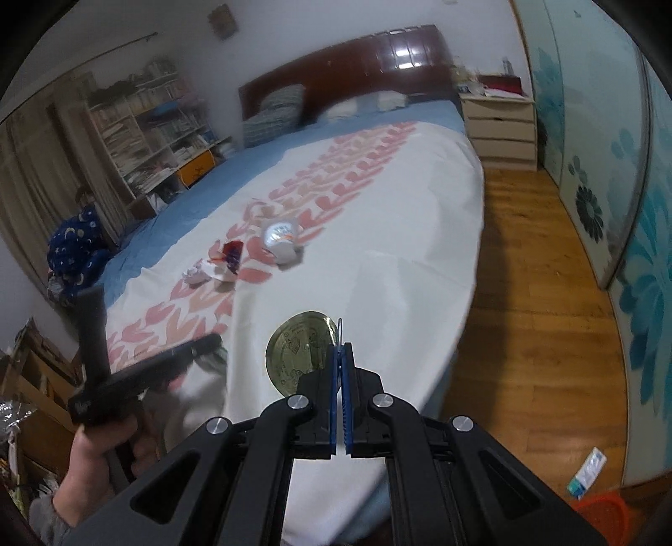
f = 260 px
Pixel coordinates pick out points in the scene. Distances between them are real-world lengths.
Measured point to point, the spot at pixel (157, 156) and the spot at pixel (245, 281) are 246 centimeters apart.
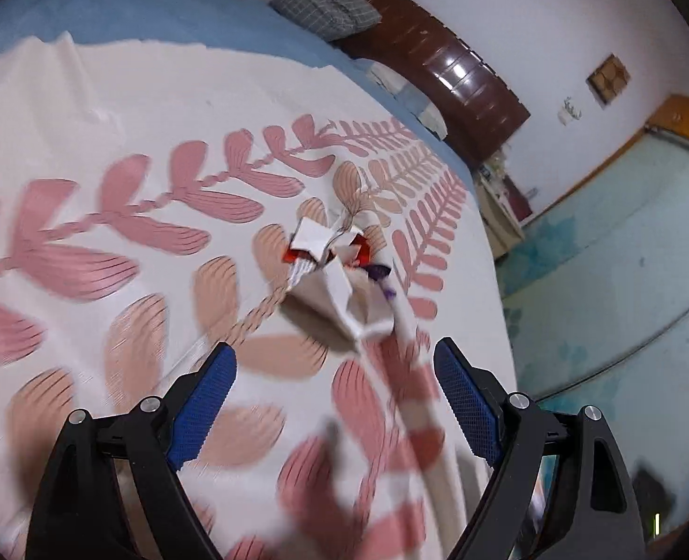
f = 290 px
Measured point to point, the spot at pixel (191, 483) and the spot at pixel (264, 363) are 9 centimeters apart.
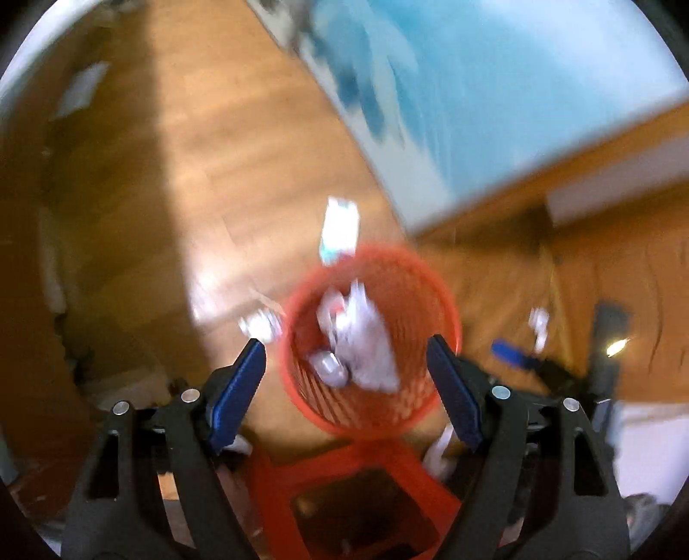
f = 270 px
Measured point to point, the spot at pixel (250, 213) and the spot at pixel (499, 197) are 50 centimeters apart.
